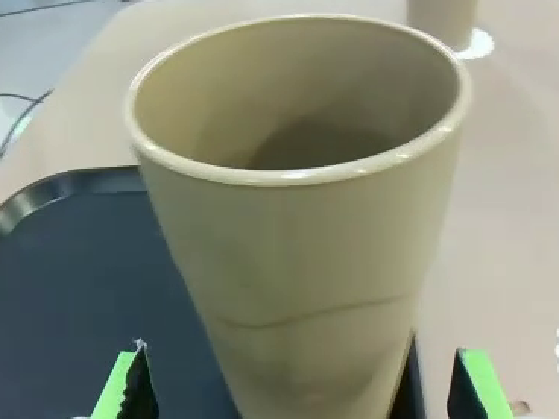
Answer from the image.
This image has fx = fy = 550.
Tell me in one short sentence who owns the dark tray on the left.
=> The photo can't show who owns the dark tray.
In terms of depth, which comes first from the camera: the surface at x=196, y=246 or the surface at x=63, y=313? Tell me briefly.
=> The closer one is the surface at x=196, y=246.
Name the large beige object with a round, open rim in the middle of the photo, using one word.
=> Cup
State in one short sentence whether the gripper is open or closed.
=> The gripper is open, with its green-marked fingers spread apart.
